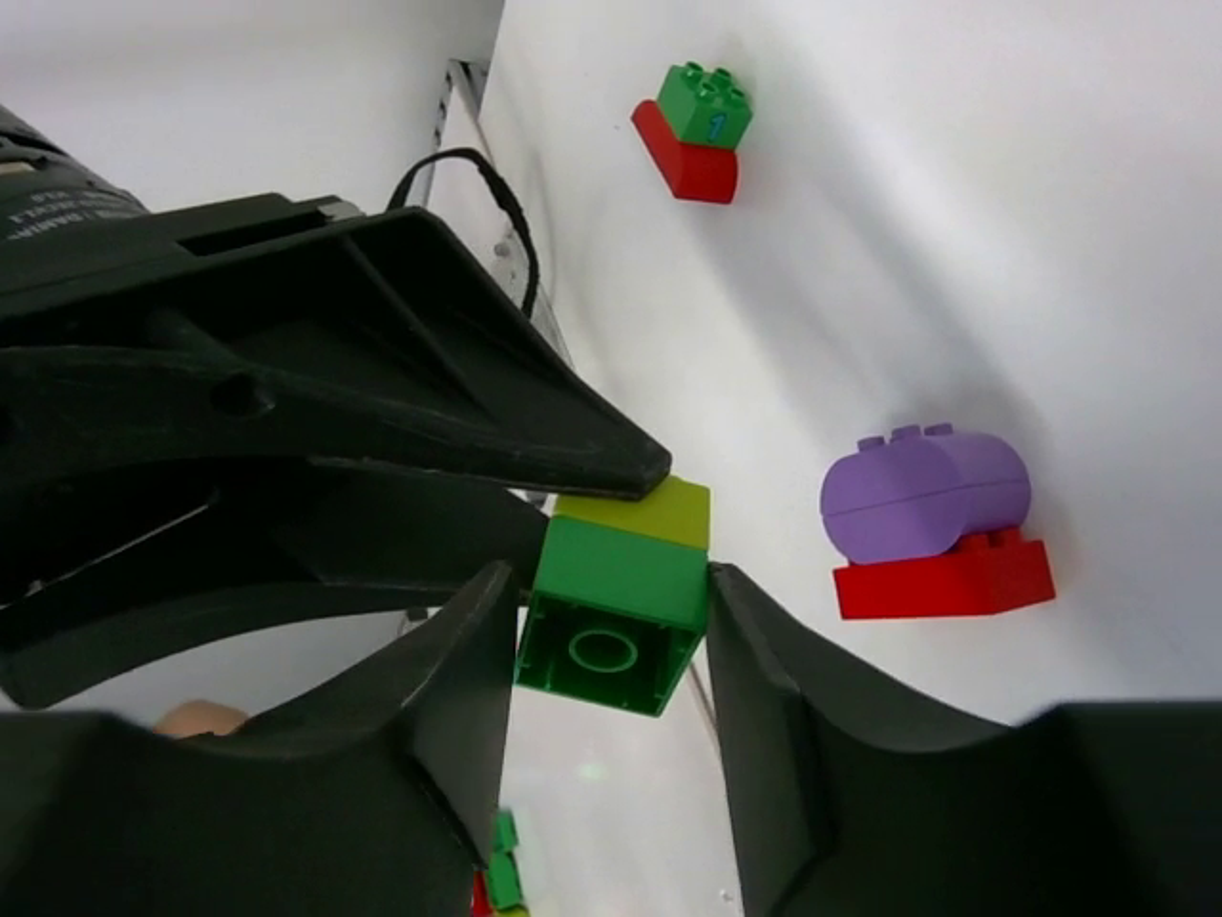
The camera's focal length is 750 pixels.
**Is a finger opening of 9 cm wide enough for the purple lego at [898, 501]?**
Yep

**If the robot picked up the small lime-yellow plastic brick at [673, 514], which horizontal direction would it need to carry it to reach the purple lego at [898, 501]?**
Right

**quick depth q: does the purple lego at [898, 501] need to go farther from the cam or closer to the cam to get to the small lime-yellow plastic brick at [673, 514]?**
Closer

